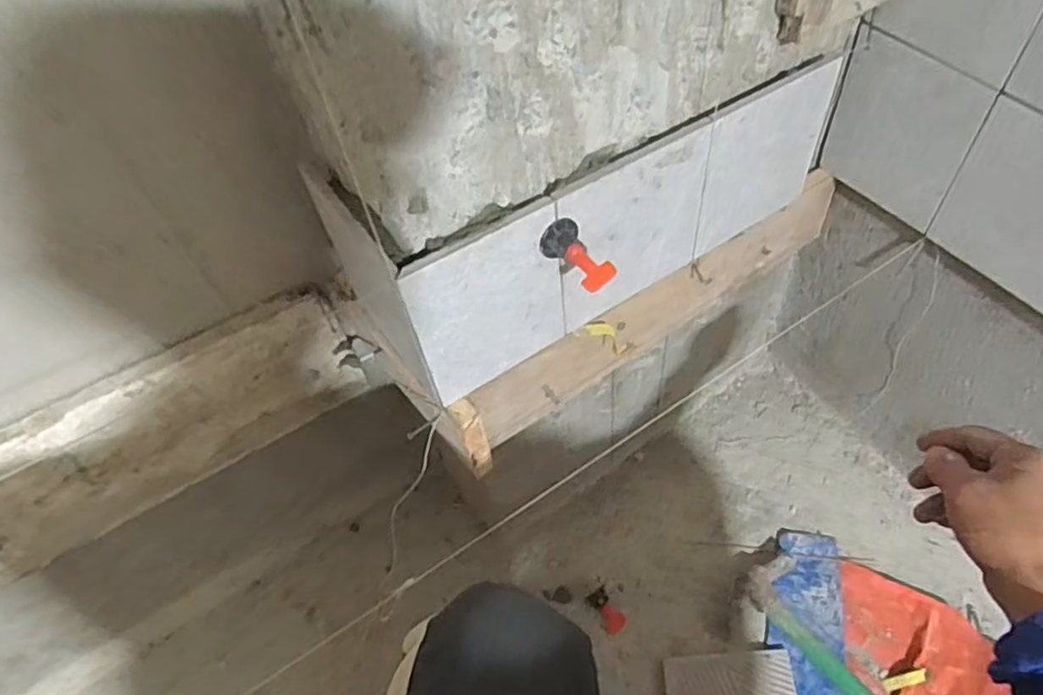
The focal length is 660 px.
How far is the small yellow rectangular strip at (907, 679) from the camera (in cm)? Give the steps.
Edges: (882, 687), (927, 673)
Real size ~ 5.5 cm
Size in the image = sqrt((927 - 882)**2 + (687 - 673)**2) = 47 px
Distance = focal length * real size / size in the image = 660 * 5.5 / 47 = 77.2 cm
